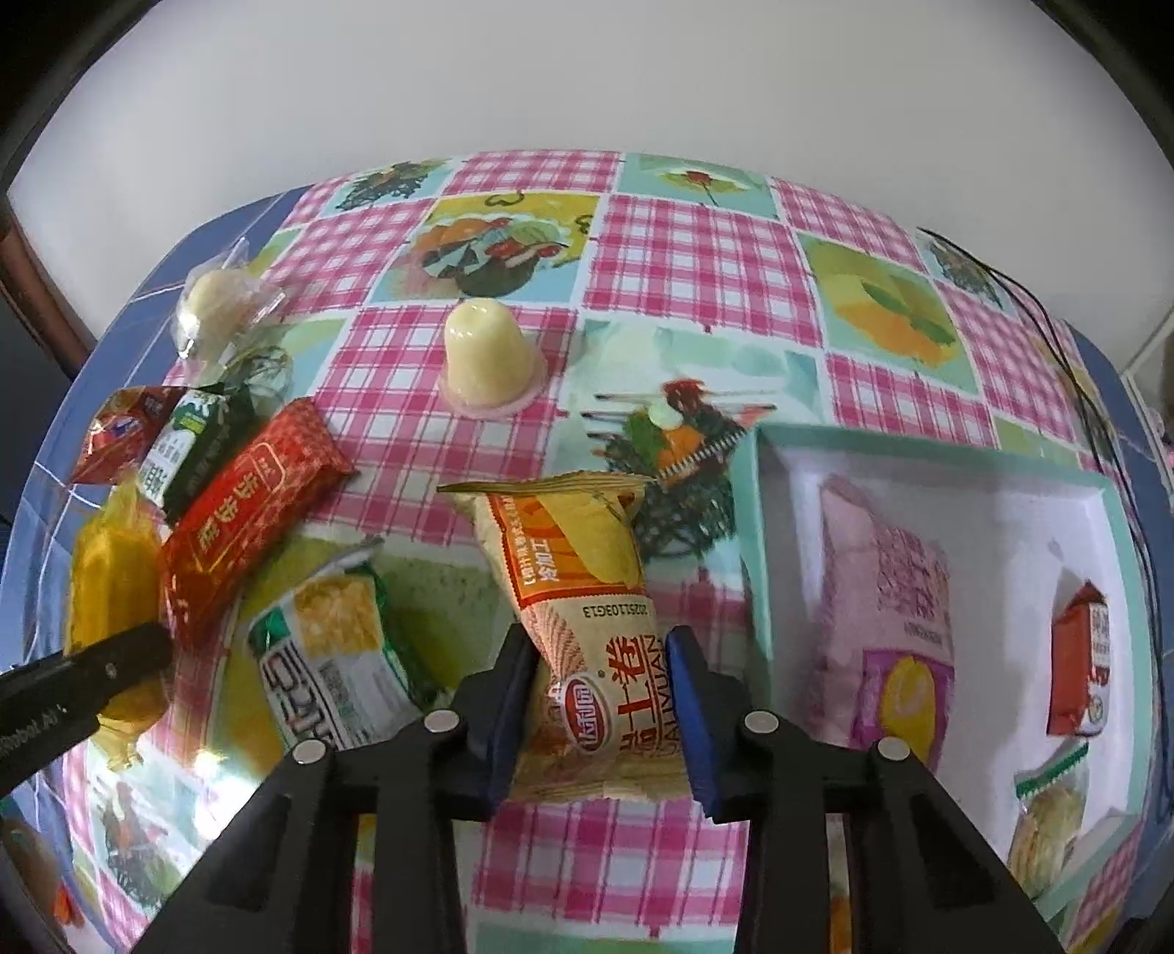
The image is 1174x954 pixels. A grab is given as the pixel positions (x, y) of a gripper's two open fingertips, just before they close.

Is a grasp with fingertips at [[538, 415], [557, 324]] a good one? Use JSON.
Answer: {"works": false, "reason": "slips"}

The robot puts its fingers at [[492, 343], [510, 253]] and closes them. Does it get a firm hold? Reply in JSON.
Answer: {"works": false, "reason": "finger_hits_object"}

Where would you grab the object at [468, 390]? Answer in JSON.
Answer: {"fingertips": [[406, 398], [573, 330]]}

